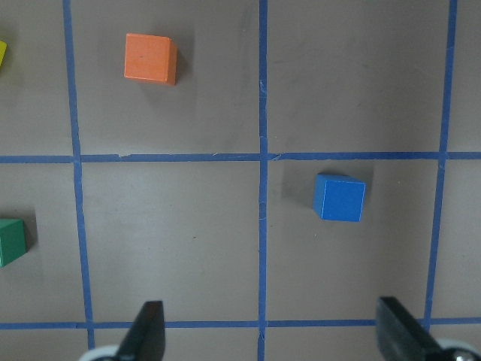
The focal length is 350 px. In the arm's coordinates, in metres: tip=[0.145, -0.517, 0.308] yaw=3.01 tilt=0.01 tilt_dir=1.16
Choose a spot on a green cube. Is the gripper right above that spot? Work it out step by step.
Green cube: pixel (12, 235)
Where the gripper would land: (252, 201)
Error right in the image ~ -0.312 m
Error up in the image ~ -0.036 m
Image right, in the arm's axes = (cos(yaw), sin(yaw)) = (cos(3.01), sin(3.01)) = (-0.991, 0.131)
Image up, in the arm's axes = (-sin(yaw), cos(yaw)) = (-0.131, -0.991)
Move = error right * image right + error up * image up = -0.312 * (-0.991, 0.131) + (-0.036) * (-0.131, -0.991) = (0.314, -0.005) m
Target = tip + move = (0.145, -0.517) + (0.314, -0.005) = (0.459, -0.522) m
Length of the move = sqrt(0.314**2 + (-0.005)**2) = 0.314 m
Lined up (within 0.02 m)? 0.314 >= 0.02, so no
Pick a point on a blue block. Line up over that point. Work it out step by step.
Blue block: pixel (338, 193)
Where the gripper would land: (252, 201)
Error right in the image ~ 0.104 m
Error up in the image ~ 0.016 m
Image right, in the arm's axes = (cos(yaw), sin(yaw)) = (cos(3.01), sin(3.01)) = (-0.991, 0.131)
Image up, in the arm's axes = (-sin(yaw), cos(yaw)) = (-0.131, -0.991)
Move = error right * image right + error up * image up = 0.104 * (-0.991, 0.131) + 0.016 * (-0.131, -0.991) = (-0.105, -0.002) m
Target = tip + move = (0.145, -0.517) + (-0.105, -0.002) = (0.040, -0.519) m
Length of the move = sqrt((-0.105)**2 + (-0.002)**2) = 0.105 m
Already lined up (within 0.02 m)? 0.105 >= 0.02, so no
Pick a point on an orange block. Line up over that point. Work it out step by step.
Orange block: pixel (151, 56)
Where the gripper would land: (252, 201)
Error right in the image ~ -0.113 m
Error up in the image ~ 0.177 m
Image right, in the arm's axes = (cos(yaw), sin(yaw)) = (cos(3.01), sin(3.01)) = (-0.991, 0.131)
Image up, in the arm's axes = (-sin(yaw), cos(yaw)) = (-0.131, -0.991)
Move = error right * image right + error up * image up = -0.113 * (-0.991, 0.131) + 0.177 * (-0.131, -0.991) = (0.089, -0.190) m
Target = tip + move = (0.145, -0.517) + (0.089, -0.190) = (0.234, -0.707) m
Length of the move = sqrt(0.089**2 + (-0.190)**2) = 0.210 m
Already lined up (within 0.02 m)? 0.210 >= 0.02, so no
